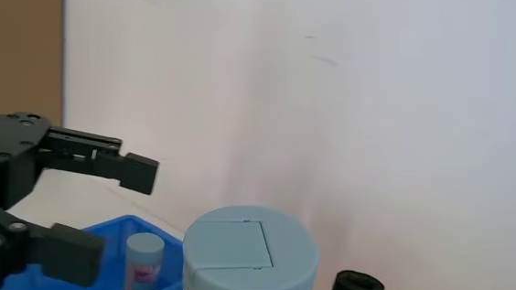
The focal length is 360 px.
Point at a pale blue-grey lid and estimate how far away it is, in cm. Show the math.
Location: (252, 258)
Endpoints: (184, 255), (312, 285)
Span in the image = √((312 - 184)² + (285 - 255)²) = 131 px
Actual span ≈ 4.3 cm
Depth = focal length × actual span / span in the image = 360 × 4.3 / 131 = 11.8 cm
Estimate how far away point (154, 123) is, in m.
0.661
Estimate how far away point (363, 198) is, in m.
0.470
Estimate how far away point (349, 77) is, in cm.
44.9
